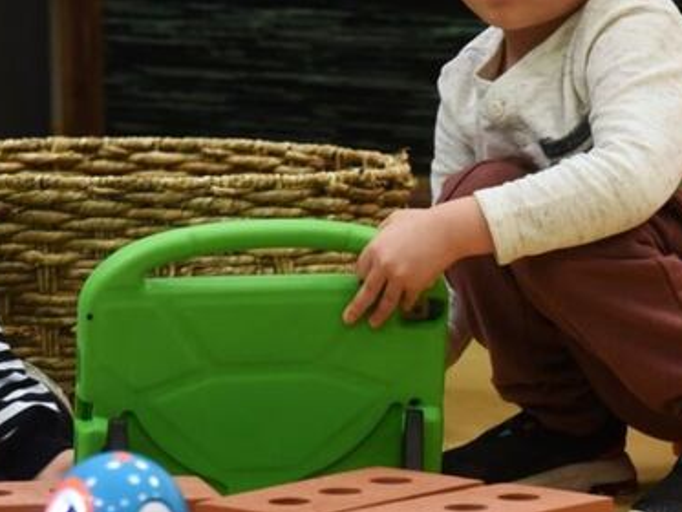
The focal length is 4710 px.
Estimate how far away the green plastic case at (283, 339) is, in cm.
332.5
